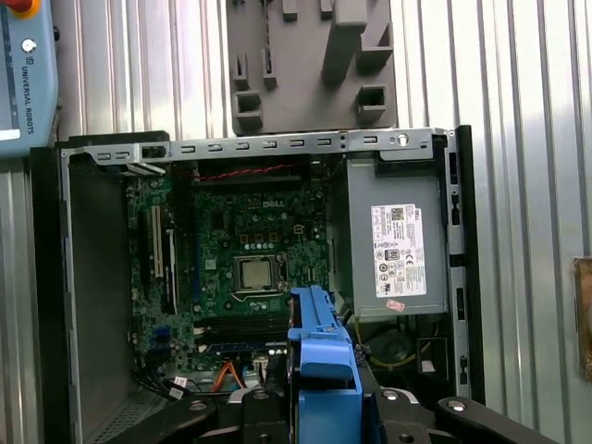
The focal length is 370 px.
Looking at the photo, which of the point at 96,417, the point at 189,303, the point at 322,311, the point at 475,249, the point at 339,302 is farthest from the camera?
the point at 339,302

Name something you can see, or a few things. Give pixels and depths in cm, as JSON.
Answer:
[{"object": "disk", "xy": [323, 347], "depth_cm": 12.5}]

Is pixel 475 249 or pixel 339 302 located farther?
pixel 339 302

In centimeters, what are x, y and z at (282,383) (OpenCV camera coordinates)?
(-0.5, 5.3, 12.4)

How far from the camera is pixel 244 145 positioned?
0.959 feet

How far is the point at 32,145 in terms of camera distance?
1.397ft

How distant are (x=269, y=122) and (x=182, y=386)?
0.325 m

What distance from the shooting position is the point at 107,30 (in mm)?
466

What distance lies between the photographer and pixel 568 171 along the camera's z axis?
1.525 ft

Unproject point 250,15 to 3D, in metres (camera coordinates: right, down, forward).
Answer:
(-0.058, -0.267, 0.460)

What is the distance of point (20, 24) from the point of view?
428 millimetres

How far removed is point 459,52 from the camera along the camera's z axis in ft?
1.535

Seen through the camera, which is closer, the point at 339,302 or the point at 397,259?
the point at 397,259

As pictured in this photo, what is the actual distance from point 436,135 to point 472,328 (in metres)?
0.160

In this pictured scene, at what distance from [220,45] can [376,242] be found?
1.095 ft

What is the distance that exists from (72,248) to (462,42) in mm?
503

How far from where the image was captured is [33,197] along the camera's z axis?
11.50 inches

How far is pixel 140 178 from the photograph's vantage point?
44.9 cm
